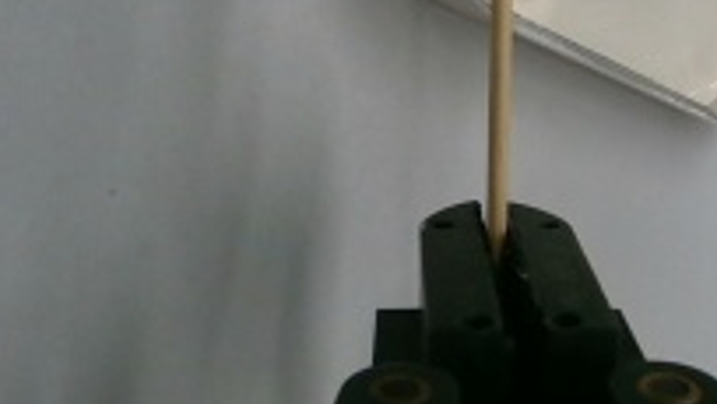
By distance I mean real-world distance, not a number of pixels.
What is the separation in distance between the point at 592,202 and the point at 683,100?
3.0cm

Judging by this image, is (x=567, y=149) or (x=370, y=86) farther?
(x=567, y=149)

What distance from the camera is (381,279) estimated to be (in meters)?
0.134

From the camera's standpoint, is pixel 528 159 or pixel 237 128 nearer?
pixel 237 128

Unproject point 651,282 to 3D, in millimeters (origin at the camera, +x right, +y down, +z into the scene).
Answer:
(76, 21, 191)

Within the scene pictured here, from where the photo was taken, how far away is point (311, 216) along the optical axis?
0.409ft

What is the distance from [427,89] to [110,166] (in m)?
0.060

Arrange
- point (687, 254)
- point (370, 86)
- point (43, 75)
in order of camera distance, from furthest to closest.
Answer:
point (687, 254) → point (370, 86) → point (43, 75)

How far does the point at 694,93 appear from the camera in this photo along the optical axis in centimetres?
19.8

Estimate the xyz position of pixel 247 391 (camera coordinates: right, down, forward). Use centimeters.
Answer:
(-1.7, 2.9, 11.8)

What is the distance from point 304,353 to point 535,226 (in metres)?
0.050

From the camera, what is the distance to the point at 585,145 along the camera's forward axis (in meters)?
0.172

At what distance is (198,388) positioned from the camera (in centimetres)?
11.2

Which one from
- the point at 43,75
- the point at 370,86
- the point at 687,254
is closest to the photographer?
the point at 43,75

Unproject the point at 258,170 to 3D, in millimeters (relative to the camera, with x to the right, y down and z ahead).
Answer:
(-15, -5, 119)

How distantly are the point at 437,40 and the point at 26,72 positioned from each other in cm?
7.2

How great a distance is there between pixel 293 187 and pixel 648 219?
107 mm

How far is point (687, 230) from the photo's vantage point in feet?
0.661

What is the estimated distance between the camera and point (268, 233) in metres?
0.120

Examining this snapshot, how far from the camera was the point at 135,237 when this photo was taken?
0.107 m

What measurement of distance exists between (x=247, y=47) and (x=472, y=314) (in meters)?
0.062

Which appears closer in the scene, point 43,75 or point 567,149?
point 43,75

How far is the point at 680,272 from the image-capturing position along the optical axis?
19.9 cm
